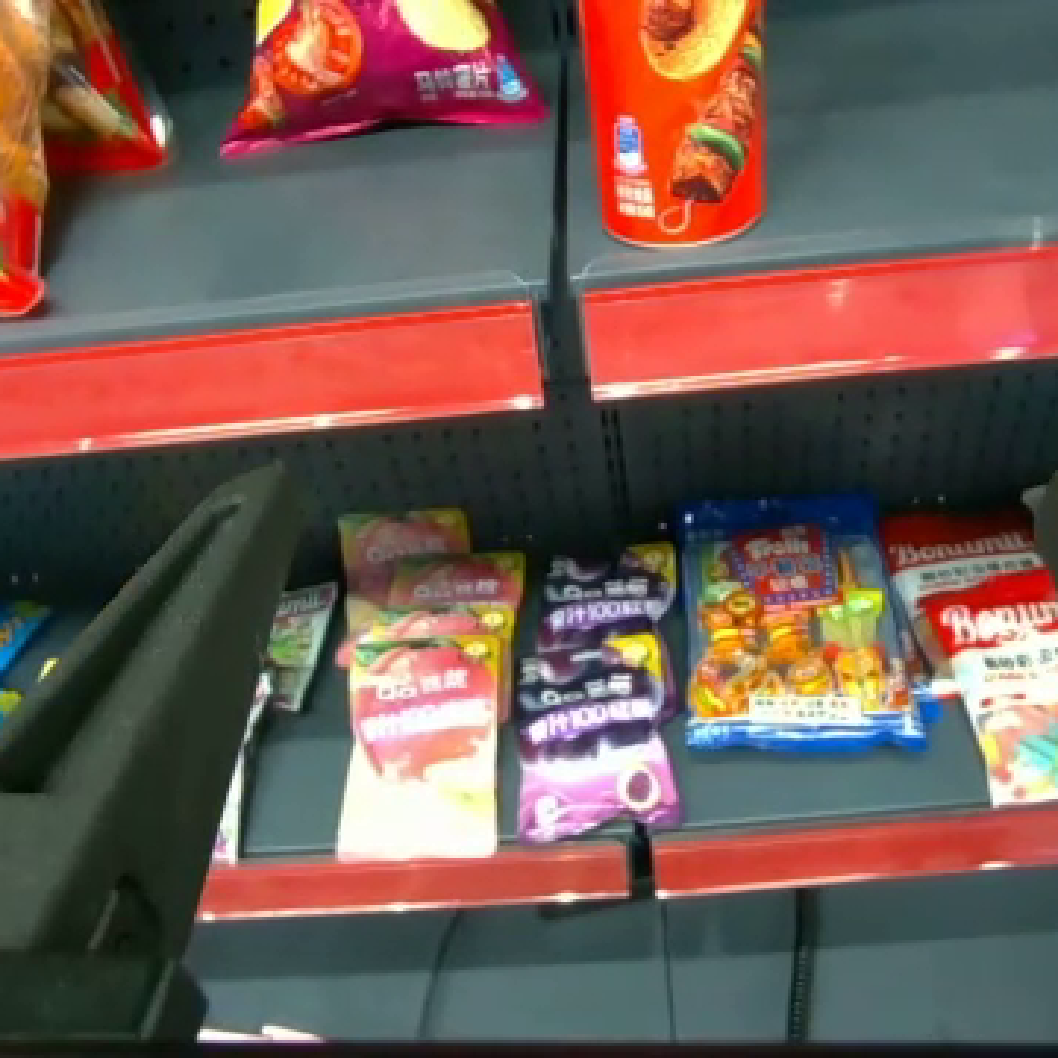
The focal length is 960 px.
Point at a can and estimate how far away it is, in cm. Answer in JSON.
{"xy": [671, 48], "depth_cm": 31.8}
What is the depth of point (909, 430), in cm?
77.4
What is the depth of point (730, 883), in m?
0.636
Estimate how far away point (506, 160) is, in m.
0.446
